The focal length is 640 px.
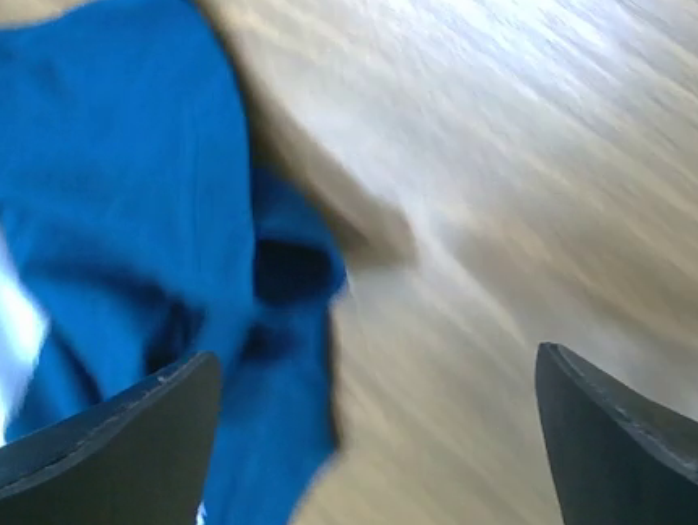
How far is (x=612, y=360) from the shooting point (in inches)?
6.90

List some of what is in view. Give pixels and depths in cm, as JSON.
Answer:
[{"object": "shirt", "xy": [89, 175], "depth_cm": 25.2}]

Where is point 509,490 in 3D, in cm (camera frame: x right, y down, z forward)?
(5.2, 7.4, 20.3)

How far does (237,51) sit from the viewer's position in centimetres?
22.1

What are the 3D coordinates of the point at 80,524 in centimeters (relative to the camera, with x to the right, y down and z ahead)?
(-3.6, 3.5, 8.7)

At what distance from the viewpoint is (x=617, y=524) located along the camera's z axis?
0.09 metres

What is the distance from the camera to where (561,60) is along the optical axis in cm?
16.5

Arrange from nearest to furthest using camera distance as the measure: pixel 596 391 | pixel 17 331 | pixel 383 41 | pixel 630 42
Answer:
pixel 596 391 → pixel 630 42 → pixel 383 41 → pixel 17 331

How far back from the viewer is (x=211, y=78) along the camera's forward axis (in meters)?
0.22

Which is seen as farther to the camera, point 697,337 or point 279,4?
point 279,4

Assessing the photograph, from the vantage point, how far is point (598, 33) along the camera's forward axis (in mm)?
159

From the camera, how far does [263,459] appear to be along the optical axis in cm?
25.2

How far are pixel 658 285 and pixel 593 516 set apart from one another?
0.266 feet

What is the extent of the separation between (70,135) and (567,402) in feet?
0.71

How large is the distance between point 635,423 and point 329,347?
0.482 feet

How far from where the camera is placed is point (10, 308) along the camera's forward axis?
29.8cm

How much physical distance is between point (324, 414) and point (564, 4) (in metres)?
0.16

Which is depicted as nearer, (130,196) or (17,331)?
(130,196)
